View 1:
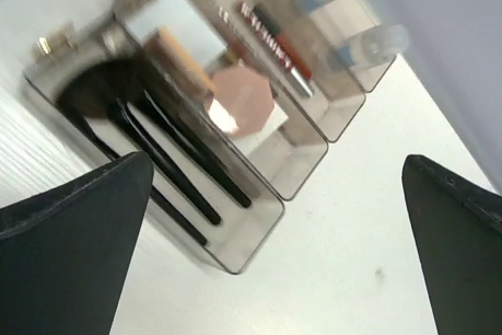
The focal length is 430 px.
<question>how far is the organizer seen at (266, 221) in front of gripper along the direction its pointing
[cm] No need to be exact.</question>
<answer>11 cm</answer>
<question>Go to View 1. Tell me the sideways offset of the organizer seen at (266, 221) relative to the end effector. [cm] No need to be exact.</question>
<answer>2 cm left</answer>
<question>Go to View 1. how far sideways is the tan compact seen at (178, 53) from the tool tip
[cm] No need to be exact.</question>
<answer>9 cm left</answer>
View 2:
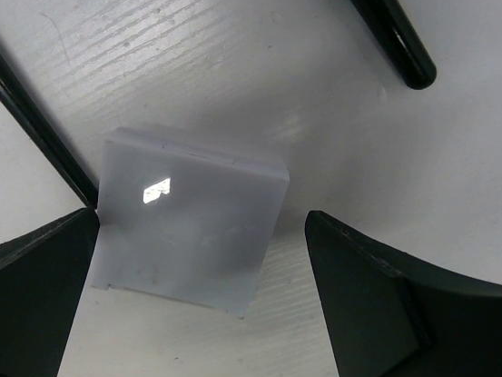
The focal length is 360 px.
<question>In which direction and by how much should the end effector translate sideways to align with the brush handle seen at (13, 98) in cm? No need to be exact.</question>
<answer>7 cm left</answer>
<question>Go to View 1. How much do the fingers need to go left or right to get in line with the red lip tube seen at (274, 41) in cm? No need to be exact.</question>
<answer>2 cm left</answer>
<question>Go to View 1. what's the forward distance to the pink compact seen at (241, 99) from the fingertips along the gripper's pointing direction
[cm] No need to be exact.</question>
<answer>17 cm</answer>
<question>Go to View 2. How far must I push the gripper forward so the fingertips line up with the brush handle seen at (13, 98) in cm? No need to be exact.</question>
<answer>3 cm</answer>
